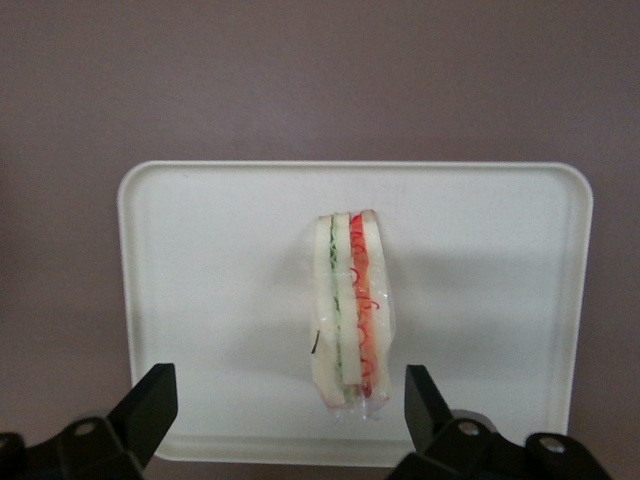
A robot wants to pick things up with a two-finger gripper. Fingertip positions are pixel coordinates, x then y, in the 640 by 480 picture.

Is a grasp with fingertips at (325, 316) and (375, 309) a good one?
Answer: No

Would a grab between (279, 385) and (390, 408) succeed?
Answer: No

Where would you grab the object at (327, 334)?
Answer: [[299, 312], [403, 313]]

